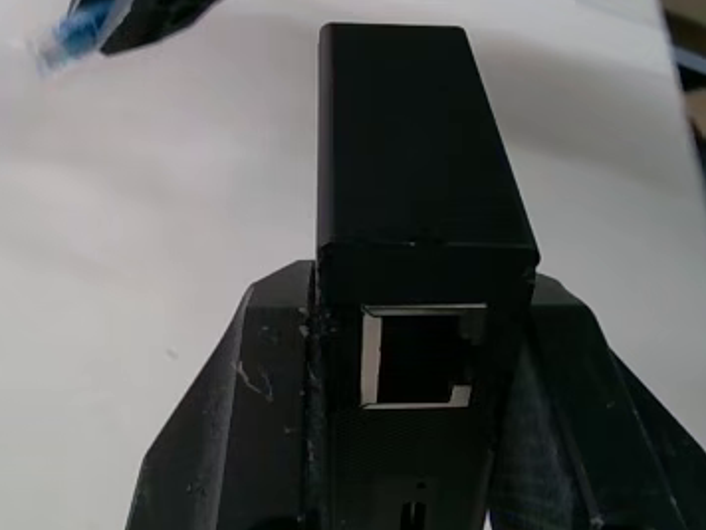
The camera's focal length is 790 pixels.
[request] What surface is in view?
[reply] A plain, whitish surface fills most of the background.
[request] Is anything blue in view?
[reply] Yes, something blurry at the top left.
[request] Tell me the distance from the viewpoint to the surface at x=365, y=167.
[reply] ~8 centimetres
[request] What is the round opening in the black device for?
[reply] The opening is square-shaped, not round.
